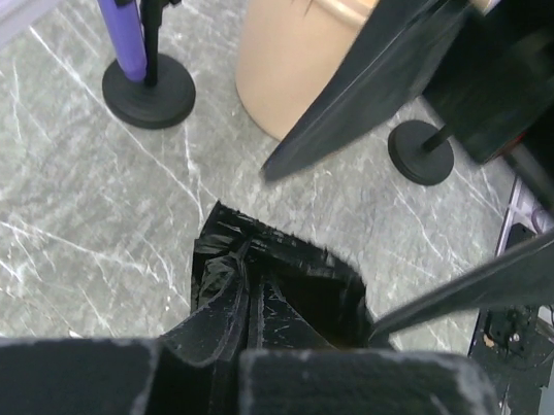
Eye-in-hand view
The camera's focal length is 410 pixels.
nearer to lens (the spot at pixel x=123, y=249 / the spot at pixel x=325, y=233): the spot at pixel x=123, y=249
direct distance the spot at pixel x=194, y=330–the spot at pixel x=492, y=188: 0.68 m
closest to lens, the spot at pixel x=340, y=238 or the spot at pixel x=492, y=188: the spot at pixel x=340, y=238
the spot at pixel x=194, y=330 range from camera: 0.08 m
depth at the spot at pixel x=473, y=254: 0.59 m
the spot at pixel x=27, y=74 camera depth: 0.49 m
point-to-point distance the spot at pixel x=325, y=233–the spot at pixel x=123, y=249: 0.25 m
